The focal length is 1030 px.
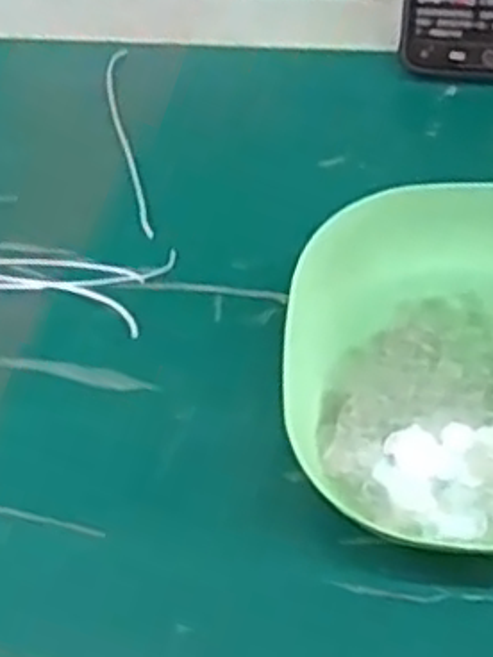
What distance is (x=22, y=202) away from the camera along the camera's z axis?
1.420ft

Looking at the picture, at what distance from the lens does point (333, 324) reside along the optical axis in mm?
370

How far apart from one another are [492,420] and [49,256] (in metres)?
0.187

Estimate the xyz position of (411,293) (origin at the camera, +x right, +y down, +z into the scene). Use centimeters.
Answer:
(6.2, -1.3, 38.9)

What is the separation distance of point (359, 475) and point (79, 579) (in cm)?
10.0

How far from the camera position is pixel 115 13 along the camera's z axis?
502 millimetres

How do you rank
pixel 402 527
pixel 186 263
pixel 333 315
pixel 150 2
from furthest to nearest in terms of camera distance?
1. pixel 150 2
2. pixel 186 263
3. pixel 333 315
4. pixel 402 527

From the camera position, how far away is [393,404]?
0.360m

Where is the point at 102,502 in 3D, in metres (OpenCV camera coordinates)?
(-0.050, 0.060, 0.356)

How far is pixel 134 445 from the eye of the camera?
36.8cm

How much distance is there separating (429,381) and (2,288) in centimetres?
17.1

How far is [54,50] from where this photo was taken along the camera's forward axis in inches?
18.90

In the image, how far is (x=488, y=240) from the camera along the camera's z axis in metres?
0.393

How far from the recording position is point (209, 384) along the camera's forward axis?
381mm

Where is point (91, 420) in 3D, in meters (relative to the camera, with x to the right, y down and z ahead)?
(-0.056, 0.033, 0.372)

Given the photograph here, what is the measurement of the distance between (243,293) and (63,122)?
0.120 metres

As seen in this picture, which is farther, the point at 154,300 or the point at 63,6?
the point at 63,6

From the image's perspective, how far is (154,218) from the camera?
0.423m

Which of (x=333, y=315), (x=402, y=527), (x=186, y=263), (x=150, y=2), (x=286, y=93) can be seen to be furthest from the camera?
(x=150, y=2)

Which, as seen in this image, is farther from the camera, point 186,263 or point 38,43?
point 38,43

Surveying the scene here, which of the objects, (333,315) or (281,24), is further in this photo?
(281,24)

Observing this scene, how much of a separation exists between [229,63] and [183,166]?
68mm

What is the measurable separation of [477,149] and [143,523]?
20.8 centimetres
